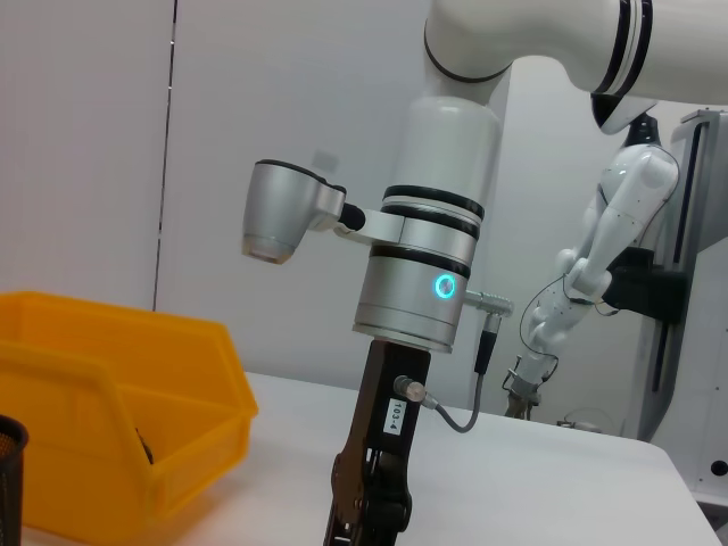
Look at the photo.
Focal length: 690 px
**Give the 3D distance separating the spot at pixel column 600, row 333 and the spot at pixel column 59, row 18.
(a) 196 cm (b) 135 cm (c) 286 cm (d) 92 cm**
(a) 196 cm

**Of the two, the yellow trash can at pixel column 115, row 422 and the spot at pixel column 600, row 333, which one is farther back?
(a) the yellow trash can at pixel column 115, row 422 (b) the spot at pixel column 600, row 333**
(b) the spot at pixel column 600, row 333

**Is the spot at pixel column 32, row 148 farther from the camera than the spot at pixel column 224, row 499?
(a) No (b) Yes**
(b) Yes

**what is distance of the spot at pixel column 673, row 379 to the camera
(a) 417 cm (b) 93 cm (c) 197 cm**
(c) 197 cm

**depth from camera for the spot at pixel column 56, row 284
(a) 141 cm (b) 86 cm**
(b) 86 cm

